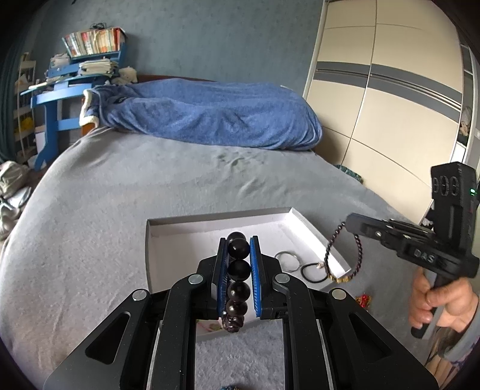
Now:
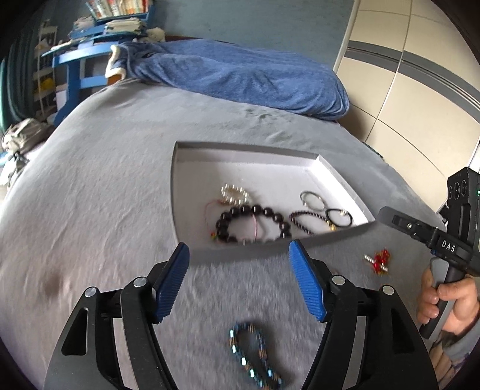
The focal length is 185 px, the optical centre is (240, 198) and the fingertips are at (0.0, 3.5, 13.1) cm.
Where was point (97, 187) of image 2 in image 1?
[81, 270]
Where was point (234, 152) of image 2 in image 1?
[205, 222]
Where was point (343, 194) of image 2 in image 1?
[319, 246]
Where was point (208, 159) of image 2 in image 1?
[182, 231]
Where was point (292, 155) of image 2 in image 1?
[264, 213]
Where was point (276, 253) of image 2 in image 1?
[252, 325]
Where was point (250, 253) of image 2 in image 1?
[229, 328]
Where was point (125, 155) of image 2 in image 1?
[102, 231]
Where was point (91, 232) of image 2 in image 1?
[85, 317]
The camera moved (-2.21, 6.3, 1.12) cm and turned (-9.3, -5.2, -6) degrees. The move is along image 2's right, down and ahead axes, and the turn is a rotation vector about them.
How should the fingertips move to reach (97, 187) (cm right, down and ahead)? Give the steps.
In image 1: (81, 270)
Lens distortion: too large to triangulate
Depth by eye ≈ 19.8 cm
Right of the camera ≈ -19.6 cm
Down from the camera ≈ -1.5 cm
From the fingertips = (right, down, depth) - fingertips = (-19.6, -1.5, 19.8) - (0.0, 3.5, 13.1) = (-19.6, -5.0, 6.7) cm
If I closed now, would that point be between the fingertips? no
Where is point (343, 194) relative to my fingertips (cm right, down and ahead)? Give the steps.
In image 1: (319, 246)
Lens distortion: too large to triangulate
Depth by eye ≈ 30.9 cm
Right of the camera ≈ 19.5 cm
Down from the camera ≈ -0.8 cm
From the fingertips = (right, down, depth) - fingertips = (19.5, -0.8, 30.9) - (0.0, 3.5, 13.1) = (19.5, -4.3, 17.8) cm
If I closed now, would that point be between the fingertips? no
